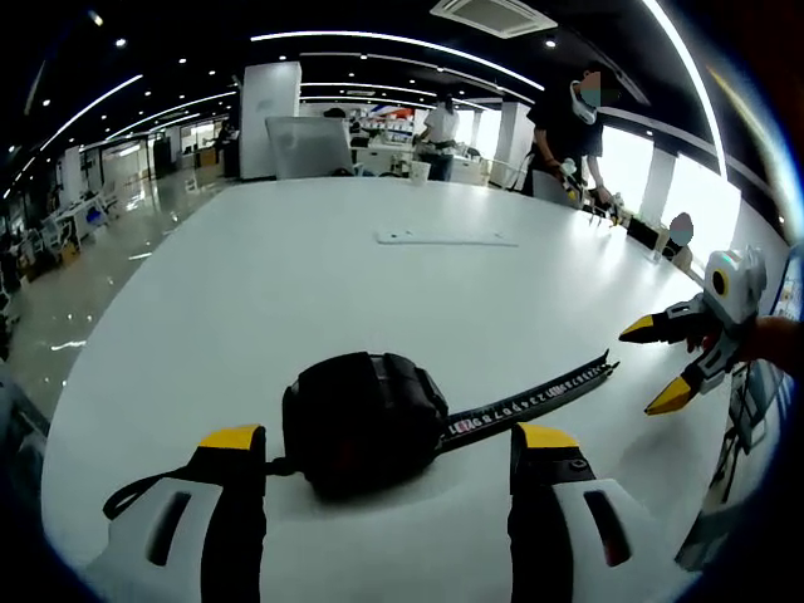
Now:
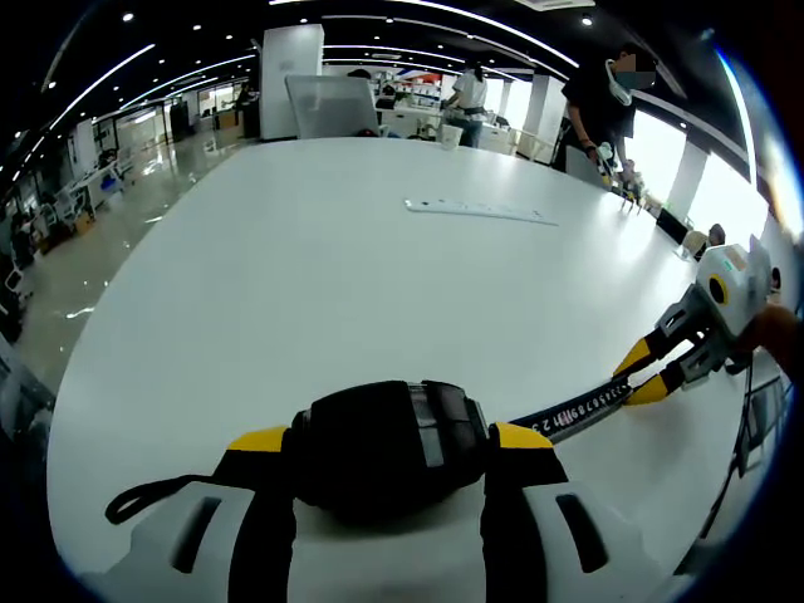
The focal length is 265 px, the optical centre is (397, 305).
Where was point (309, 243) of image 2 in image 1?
[290, 275]
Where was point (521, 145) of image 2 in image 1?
[494, 174]
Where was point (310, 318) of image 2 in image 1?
[294, 339]
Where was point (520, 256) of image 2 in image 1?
[486, 277]
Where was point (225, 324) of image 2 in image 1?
[216, 346]
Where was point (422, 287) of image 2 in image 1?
[394, 309]
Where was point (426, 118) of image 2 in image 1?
[399, 154]
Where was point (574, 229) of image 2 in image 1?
[541, 248]
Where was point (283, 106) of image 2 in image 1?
[262, 144]
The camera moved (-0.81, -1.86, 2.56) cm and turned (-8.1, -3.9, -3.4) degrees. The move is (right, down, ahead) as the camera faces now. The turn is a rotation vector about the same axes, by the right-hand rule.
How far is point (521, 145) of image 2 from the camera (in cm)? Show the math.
Same point in image 1: (494, 174)
Lens distortion: too large to triangulate
Estimated depth ≈ 447.5 cm
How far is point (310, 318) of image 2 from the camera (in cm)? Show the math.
Same point in image 1: (294, 339)
Lens distortion: small
Without the rotation = (294, 339) rotated by (8.1, 3.9, 3.4) degrees = (314, 296)
Disparity in y = 296 - 318 = -22 px
Pixels from centre = 296 - 305 = -9 px
Depth = (focal length × move down - pixels from centre × move ahead) / disparity = (265 × (-1.86) - (-9) × 2.56) / (-22) = (-492.9 - (-23.04)) / (-22) = -469.86 / (-22) = 21.4 cm
